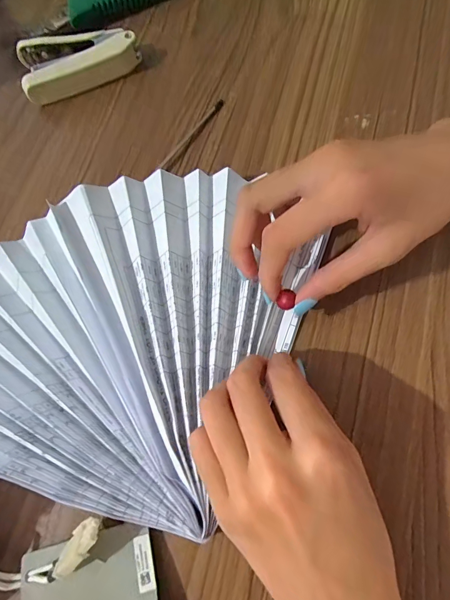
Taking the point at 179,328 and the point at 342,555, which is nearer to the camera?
the point at 342,555

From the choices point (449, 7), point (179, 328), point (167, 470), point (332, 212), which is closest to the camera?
point (332, 212)

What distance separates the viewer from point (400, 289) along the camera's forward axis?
0.22 metres

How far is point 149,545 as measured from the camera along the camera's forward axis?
0.608 feet

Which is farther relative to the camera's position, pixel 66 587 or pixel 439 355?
pixel 439 355

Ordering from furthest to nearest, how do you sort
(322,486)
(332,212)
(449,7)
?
(449,7) → (332,212) → (322,486)

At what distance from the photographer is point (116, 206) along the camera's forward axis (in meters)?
0.23

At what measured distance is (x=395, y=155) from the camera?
0.17 meters

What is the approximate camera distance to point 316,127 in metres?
0.27

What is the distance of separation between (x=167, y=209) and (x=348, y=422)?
0.539 feet

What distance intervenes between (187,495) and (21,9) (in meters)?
0.67

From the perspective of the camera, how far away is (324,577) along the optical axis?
13.5 cm

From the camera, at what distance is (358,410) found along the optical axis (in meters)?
0.20

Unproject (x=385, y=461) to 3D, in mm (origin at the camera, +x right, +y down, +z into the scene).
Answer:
(86, 86, 195)

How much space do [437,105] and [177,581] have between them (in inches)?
13.46

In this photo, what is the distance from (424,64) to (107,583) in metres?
0.39

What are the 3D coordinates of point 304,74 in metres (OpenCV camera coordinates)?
(0.060, -0.170, 0.276)

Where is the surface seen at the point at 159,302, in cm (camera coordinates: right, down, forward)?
(-3.9, 0.2, 21.9)

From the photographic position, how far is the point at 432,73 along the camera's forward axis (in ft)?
0.90

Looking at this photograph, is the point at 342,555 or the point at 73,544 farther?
the point at 73,544

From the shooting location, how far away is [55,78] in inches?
10.83

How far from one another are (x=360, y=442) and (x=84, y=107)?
12.12 inches

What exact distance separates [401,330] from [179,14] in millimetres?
310
